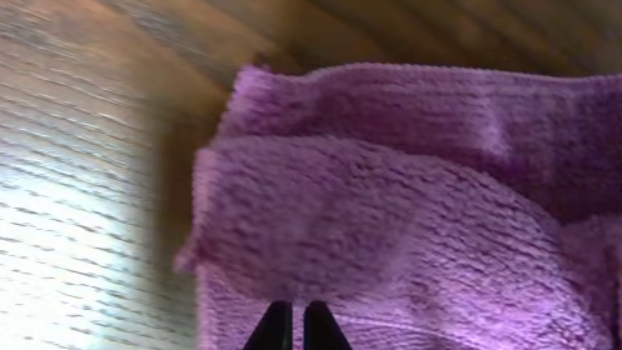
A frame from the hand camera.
<question>What's the distance to the spot at <15, 73> from the camera position?</question>
<answer>92 mm</answer>
<question>depth of the spot at <464, 105></question>
<answer>123 mm</answer>
<question>Distance of the spot at <76, 266> from the lens?</question>
<answer>104 mm</answer>
<question>How far away does the spot at <374, 325> sit from the point where this was shot?</question>
<answer>121 mm</answer>
<question>Give me the direct distance from the spot at <374, 325> to the spot at <127, 205>.</question>
<answer>78 mm</answer>
<question>Depth of the spot at <413, 59> from the viewer?</question>
<answer>121 mm</answer>
<question>i need the depth for the spot at <127, 205></question>
<answer>105 mm</answer>
